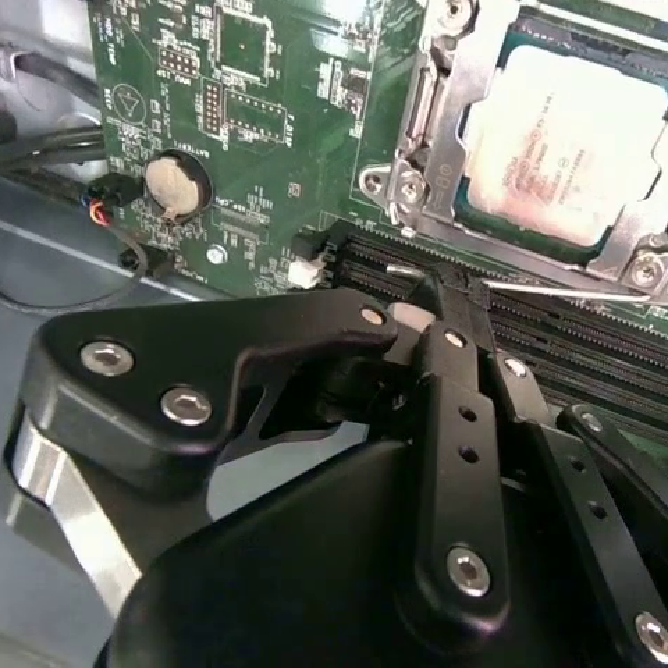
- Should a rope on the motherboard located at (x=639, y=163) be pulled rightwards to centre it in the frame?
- No
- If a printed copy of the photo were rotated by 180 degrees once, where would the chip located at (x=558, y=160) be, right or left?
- Left
